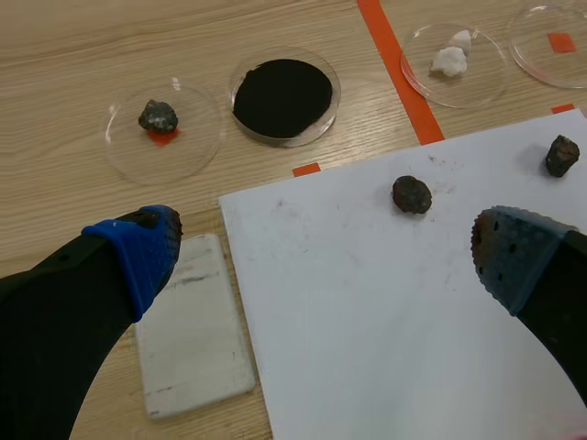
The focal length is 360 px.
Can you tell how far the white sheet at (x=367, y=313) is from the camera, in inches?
~9.2in

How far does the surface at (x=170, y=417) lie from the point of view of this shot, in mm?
~213mm

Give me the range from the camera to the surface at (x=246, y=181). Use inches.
~10.5in

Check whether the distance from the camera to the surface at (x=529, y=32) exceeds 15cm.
yes

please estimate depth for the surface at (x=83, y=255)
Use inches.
~3.0in

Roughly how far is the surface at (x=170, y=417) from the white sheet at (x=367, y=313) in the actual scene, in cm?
~13.6cm

